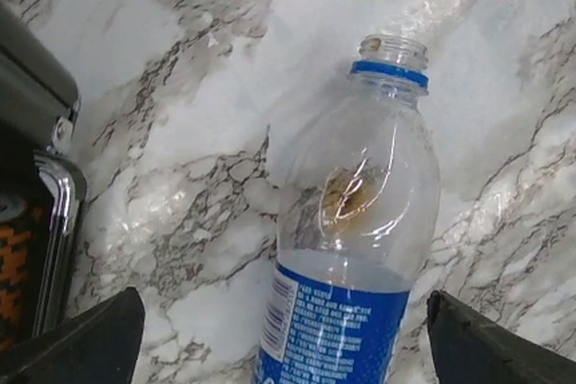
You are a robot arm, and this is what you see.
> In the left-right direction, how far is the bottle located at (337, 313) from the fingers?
Right 18 mm.
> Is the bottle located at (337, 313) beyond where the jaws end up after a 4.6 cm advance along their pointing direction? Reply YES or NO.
NO.
